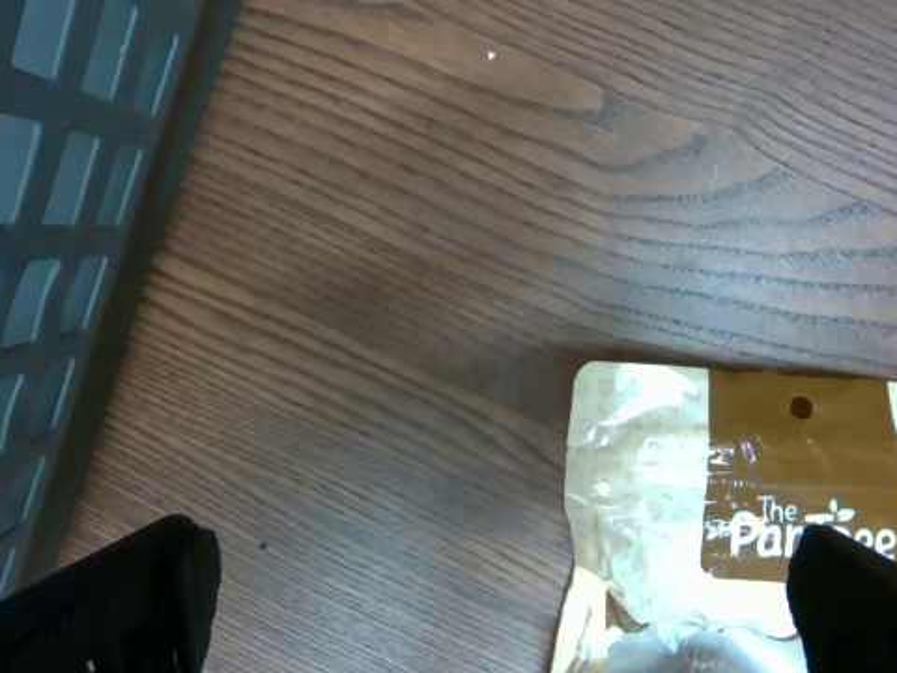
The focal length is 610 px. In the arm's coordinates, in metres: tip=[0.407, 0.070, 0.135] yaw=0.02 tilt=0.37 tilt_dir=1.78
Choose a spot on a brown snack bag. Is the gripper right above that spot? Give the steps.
Brown snack bag: pixel (724, 458)
Going straight down, the gripper lands at: (519, 391)
Error right in the image ~ 0.066 m
Error up in the image ~ -0.012 m
Image right, in the arm's axes = (cos(yaw), sin(yaw)) = (cos(0.02), sin(0.02)) = (1.000, 0.020)
Image up, in the arm's axes = (-sin(yaw), cos(yaw)) = (-0.020, 1.000)
Move = error right * image right + error up * image up = 0.066 * (1.000, 0.020) + (-0.012) * (-0.020, 1.000) = (0.066, -0.011) m
New position = tip + move = (0.407, 0.070) + (0.066, -0.011) = (0.473, 0.059) m
Length of the move = sqrt(0.066**2 + (-0.011)**2) = 0.067 m
Lined up (within 0.02 m)? 0.067 >= 0.02, so no
